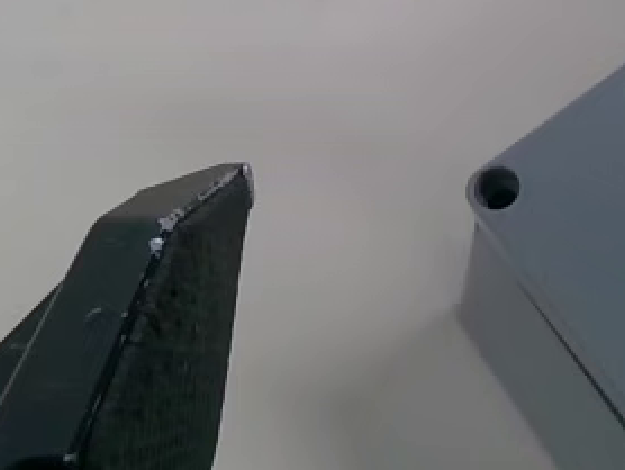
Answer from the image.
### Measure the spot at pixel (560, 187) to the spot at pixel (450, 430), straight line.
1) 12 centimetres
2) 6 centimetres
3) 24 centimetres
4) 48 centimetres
2) 6 centimetres

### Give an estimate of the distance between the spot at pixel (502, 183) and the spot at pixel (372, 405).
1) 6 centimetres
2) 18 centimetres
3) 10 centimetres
1) 6 centimetres

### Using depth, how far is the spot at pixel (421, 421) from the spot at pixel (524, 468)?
2 centimetres

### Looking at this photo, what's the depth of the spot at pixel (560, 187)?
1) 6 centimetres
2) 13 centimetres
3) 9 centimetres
2) 13 centimetres

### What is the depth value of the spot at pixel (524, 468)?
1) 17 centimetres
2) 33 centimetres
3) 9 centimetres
1) 17 centimetres

